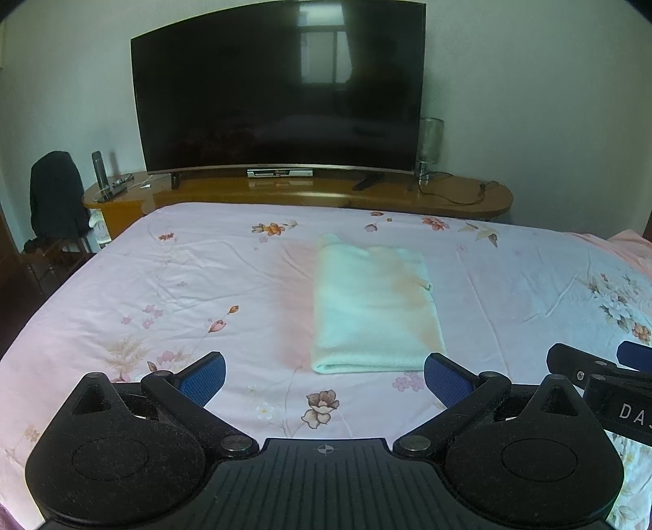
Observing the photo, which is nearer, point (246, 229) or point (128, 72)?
point (246, 229)

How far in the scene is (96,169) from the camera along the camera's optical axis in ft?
4.209

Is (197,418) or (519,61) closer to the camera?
(197,418)

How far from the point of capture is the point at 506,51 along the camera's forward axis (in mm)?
888

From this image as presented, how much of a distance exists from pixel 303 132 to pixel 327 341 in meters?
0.944

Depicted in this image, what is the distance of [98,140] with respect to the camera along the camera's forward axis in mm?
1369

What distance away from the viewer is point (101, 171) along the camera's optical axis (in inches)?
51.09

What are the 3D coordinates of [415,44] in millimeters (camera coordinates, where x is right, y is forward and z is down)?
(315, 787, -824)

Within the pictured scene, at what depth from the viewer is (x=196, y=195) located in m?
1.125

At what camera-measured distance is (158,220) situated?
0.703 metres

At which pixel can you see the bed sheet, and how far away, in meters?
[171, 285], 0.501 meters

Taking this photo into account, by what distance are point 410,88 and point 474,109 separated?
436 millimetres

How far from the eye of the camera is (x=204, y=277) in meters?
0.525

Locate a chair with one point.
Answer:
(55,196)

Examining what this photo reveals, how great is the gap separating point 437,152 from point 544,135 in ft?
2.080

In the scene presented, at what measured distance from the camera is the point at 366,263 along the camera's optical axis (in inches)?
19.90

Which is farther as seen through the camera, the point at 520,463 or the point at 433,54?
the point at 433,54

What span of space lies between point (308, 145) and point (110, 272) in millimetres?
858

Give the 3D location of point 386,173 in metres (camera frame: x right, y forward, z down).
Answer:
(0.249, 1.163, -0.438)
